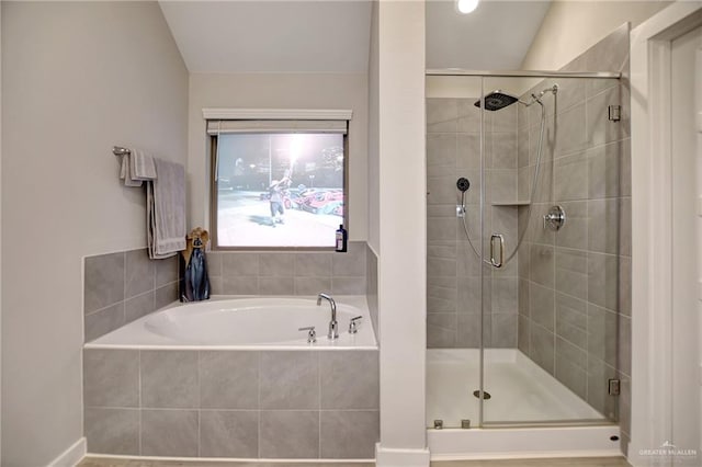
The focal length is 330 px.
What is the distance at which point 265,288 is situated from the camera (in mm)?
2750

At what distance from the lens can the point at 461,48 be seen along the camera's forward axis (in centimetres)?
256

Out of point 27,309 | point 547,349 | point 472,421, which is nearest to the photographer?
point 27,309

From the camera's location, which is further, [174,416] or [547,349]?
[547,349]

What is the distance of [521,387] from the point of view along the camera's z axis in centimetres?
199

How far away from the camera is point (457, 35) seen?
249cm

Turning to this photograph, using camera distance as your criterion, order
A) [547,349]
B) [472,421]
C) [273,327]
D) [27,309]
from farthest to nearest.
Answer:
[273,327]
[547,349]
[472,421]
[27,309]

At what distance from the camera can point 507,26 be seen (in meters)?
2.41

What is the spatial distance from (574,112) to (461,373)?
170 centimetres

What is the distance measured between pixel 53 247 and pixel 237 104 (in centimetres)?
173

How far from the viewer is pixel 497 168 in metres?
1.89

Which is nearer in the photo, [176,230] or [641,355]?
[641,355]

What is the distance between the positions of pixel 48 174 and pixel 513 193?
92.7 inches

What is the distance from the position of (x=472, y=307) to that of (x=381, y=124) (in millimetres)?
1294

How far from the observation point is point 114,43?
6.19 feet

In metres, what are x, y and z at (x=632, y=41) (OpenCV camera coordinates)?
(1.33, -0.91, 1.55)

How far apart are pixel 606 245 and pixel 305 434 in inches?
70.3

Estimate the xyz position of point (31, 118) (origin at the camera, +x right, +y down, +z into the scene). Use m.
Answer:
(-1.36, -0.49, 1.40)

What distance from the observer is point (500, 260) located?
1.96m

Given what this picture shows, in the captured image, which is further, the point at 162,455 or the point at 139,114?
the point at 139,114

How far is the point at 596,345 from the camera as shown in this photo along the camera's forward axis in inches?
68.7

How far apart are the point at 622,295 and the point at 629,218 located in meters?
0.38

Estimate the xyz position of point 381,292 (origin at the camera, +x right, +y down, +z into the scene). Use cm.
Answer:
(14, 28, 155)
